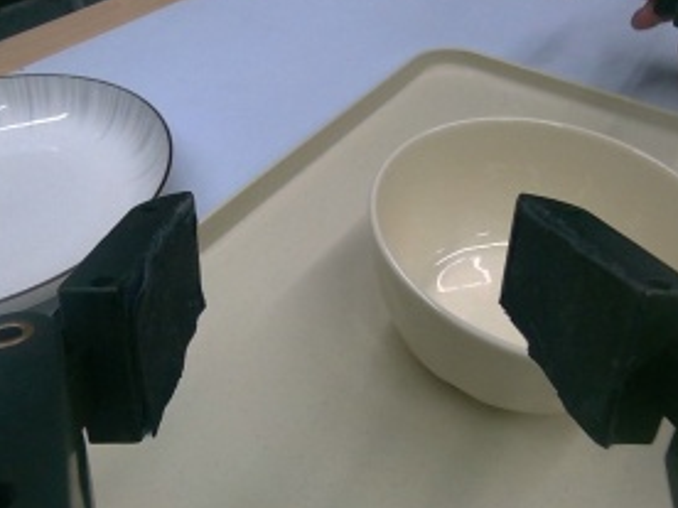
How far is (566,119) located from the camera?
0.347m

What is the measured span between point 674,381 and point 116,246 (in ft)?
0.275

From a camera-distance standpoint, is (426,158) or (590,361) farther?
(426,158)

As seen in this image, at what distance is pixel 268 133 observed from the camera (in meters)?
0.327

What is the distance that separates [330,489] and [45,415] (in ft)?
0.468

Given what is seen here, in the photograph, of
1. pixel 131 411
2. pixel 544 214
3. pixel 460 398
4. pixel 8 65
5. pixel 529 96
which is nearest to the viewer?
pixel 131 411

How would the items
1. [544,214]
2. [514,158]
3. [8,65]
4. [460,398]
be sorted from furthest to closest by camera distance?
[8,65] > [514,158] > [460,398] > [544,214]

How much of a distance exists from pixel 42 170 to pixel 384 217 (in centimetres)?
20.1

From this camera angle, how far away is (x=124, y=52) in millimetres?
391

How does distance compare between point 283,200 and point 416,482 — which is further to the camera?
point 283,200

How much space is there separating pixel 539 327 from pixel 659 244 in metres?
0.138

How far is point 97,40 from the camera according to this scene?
40.4 cm

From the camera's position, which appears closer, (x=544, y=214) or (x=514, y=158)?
(x=544, y=214)

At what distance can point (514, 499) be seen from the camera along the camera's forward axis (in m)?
0.182

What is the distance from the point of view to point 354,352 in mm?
220

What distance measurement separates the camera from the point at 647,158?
8.21 inches

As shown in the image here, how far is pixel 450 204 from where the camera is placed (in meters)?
0.241

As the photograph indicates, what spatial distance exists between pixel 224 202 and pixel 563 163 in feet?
0.505

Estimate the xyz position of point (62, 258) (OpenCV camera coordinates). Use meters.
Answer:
(-0.127, 0.002, 0.240)

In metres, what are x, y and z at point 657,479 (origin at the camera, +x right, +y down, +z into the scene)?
(0.112, 0.079, 0.190)

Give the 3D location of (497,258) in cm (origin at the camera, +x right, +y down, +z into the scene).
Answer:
(7.4, 0.2, 25.2)

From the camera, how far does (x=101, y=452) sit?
0.185 meters

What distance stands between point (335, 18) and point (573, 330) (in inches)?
16.32
